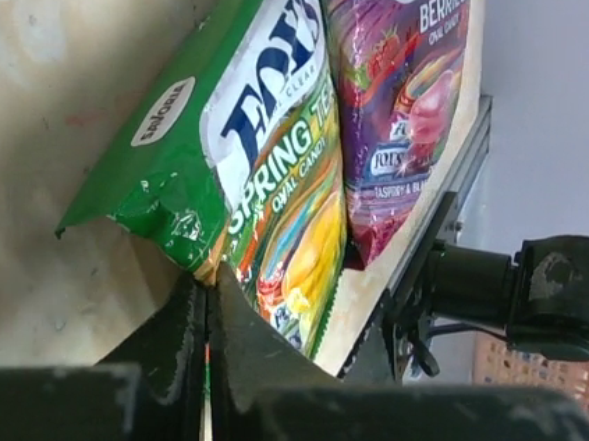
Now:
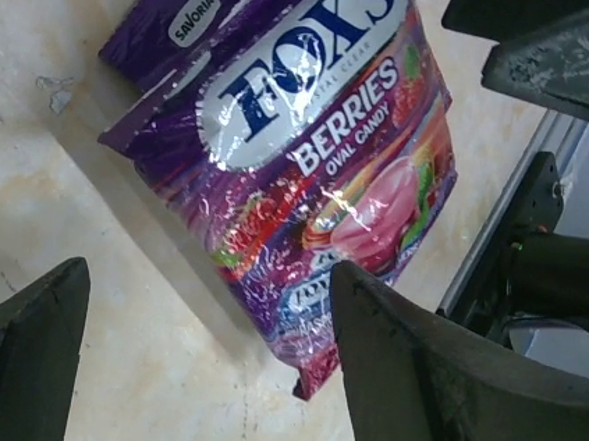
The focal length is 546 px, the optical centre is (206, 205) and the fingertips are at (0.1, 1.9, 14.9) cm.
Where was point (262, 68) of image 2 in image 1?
out of view
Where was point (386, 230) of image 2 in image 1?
[436, 126]
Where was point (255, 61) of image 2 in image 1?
out of view
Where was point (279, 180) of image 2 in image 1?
[408, 24]
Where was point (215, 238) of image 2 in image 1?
[360, 53]
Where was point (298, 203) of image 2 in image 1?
[408, 57]
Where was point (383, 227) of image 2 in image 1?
[436, 122]
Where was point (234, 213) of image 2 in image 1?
[379, 37]
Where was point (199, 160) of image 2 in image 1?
out of view
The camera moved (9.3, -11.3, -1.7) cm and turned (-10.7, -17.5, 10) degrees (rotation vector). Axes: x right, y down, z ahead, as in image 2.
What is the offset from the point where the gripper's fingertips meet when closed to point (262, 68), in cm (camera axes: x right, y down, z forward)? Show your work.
Same point in image 1: out of view, so can't triangulate
Depth ≈ 16.2 cm
Right of the camera = (x - centre x) × depth / focal length = (262 - 206) × 16.2 / 546 = 1.7 cm
Down from the camera = (y - centre y) × depth / focal length = (68 - 205) × 16.2 / 546 = -4.1 cm
Offset = (right, down, depth) - fingertips = (1.7, -4.1, 16.2) - (0.1, 1.9, 14.9) = (1.6, -6.0, 1.3) cm
Between the fingers? no
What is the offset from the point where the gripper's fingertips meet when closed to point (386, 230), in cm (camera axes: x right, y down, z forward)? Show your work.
Same point in image 1: (436, 126)
Lens distortion: small
With the camera's turn undone = (436, 126) rotated by (10.7, 17.5, -10) degrees = (658, -80)
Parallax in y = -80 - 230 = -310 px
Pixels from centre = -80 - 205 = -285 px
Depth = (focal length × move down - pixels from centre × move ahead) / parallax = (546 × (-11.3) - (-285) × (-1.7)) / (-310) = (-6169.8 - 484.5) / (-310) = -6654.3 / (-310) = 21.5 cm
Right of the camera = (x - centre x) × depth / focal length = (386 - 206) × 21.5 / 546 = 7.1 cm
Down from the camera = (y - centre y) × depth / focal length = (230 - 205) × 21.5 / 546 = 1.0 cm
Offset = (right, down, depth) - fingertips = (7.1, 1.0, 21.5) - (0.1, 1.9, 14.9) = (7.0, -0.9, 6.6) cm
Between the fingers? no
